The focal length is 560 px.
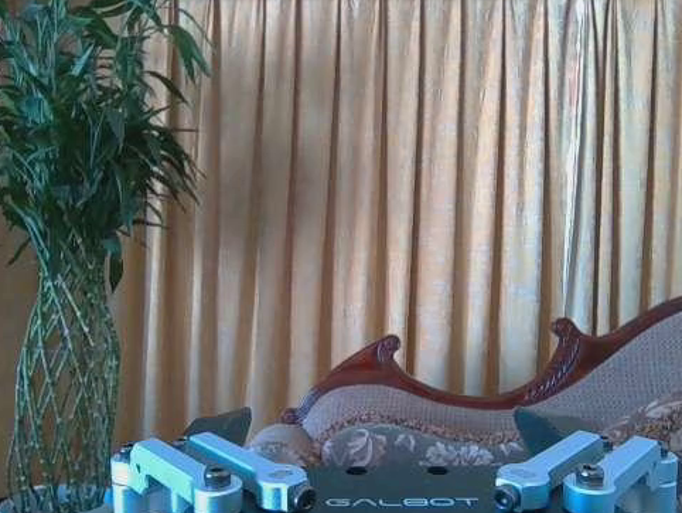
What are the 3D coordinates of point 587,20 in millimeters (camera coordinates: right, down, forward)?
(1032, -983, 2347)

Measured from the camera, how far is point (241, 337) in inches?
96.03

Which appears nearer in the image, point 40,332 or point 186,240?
point 40,332

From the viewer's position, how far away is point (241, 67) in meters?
2.484

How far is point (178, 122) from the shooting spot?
248.5cm

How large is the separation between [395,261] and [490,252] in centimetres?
39.7

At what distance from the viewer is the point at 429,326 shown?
2.327 meters

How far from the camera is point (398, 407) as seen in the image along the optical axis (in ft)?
5.586

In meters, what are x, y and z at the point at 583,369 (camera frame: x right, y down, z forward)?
(0.783, 0.363, 1.756)

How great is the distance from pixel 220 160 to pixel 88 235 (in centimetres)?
82.2

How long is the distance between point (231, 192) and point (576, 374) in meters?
1.568

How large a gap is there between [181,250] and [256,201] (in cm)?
39.3

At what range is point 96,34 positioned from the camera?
1904mm

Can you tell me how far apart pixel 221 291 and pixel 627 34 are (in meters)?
2.035

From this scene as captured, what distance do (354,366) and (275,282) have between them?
74.3 cm

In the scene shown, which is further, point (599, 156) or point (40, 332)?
point (599, 156)

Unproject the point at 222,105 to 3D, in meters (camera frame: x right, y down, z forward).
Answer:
(-0.513, -0.654, 2.483)

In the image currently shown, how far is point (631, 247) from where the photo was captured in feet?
7.544

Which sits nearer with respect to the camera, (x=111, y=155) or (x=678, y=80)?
(x=111, y=155)

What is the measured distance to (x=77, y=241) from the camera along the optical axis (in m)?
1.776

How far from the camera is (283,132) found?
245.3 cm
